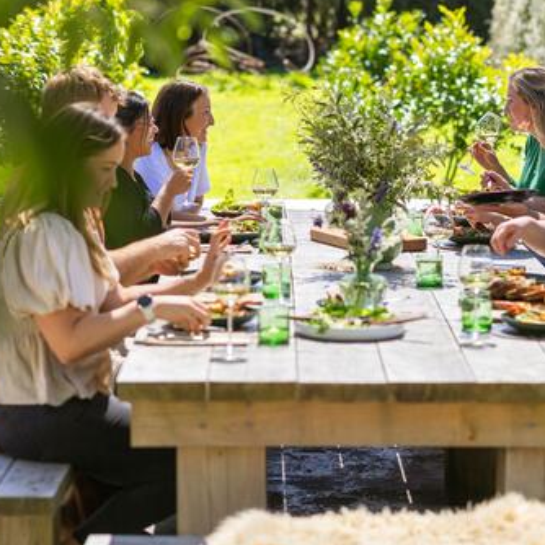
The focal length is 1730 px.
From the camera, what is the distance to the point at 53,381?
13.1 feet

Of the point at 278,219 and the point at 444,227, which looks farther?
the point at 444,227

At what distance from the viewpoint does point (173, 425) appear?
3.59m

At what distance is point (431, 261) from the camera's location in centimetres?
475

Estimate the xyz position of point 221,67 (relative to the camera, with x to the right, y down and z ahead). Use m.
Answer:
(-0.07, -0.28, 2.35)

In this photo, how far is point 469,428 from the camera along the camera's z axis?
142 inches

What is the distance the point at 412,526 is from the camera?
3.41 meters

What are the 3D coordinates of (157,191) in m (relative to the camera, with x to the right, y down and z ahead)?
(-0.42, -0.30, 6.37)

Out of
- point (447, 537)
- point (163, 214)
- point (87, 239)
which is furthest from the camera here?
point (163, 214)

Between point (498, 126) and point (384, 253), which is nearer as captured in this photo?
point (384, 253)

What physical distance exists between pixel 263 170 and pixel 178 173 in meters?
0.32

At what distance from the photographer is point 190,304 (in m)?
3.96

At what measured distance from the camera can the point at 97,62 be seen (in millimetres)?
2002

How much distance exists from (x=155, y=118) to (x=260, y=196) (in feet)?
2.94

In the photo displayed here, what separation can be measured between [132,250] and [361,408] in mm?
1415

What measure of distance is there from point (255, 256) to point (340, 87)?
4.63 meters

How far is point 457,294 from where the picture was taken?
182 inches

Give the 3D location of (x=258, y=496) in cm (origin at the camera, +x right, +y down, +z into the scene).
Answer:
(-3, 47, 367)

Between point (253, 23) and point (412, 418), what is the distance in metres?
1.65

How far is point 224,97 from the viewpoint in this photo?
20.2m

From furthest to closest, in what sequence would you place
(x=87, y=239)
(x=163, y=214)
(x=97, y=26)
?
1. (x=163, y=214)
2. (x=87, y=239)
3. (x=97, y=26)

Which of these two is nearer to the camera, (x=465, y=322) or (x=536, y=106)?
(x=465, y=322)

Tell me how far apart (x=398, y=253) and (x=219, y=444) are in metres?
1.66
